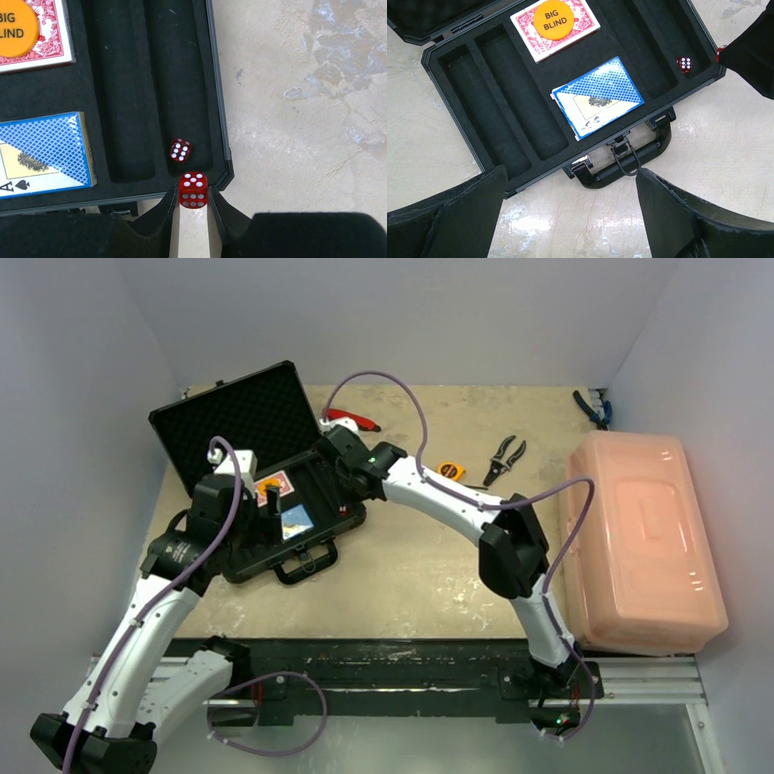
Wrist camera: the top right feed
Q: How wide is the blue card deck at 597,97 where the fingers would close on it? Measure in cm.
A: 6.4
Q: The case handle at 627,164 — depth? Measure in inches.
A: 12.6
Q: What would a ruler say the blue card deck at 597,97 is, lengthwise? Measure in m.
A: 0.090
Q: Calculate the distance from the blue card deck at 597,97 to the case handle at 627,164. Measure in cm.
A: 10.2
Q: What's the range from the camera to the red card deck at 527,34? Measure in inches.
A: 11.2
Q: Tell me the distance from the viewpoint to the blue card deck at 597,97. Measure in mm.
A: 281
